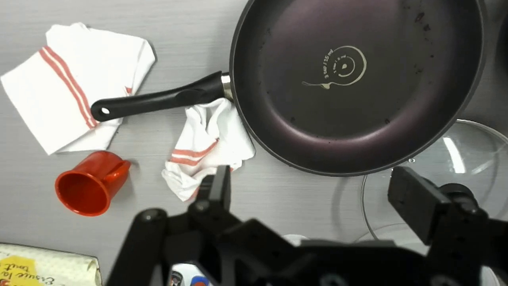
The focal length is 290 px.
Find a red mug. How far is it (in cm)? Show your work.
Location: (95, 174)
Opposite edges: (73, 168), (114, 195)
Size in pixels = sqrt((114 - 73)**2 + (195 - 168)**2) = 49 px
Physical size ~ 7.6 cm
Distance = focal length * physical size / size in pixels = 290 * 7.6 / 49 = 45.0 cm
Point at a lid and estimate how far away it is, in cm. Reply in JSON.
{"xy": [476, 162], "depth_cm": 47.0}
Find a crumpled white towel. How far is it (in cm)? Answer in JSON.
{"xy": [204, 143], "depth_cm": 43.2}
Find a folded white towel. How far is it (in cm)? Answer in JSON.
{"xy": [67, 87], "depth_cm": 47.4}
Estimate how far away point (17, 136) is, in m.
0.546
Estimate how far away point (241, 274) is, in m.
0.101
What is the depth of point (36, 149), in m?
0.555
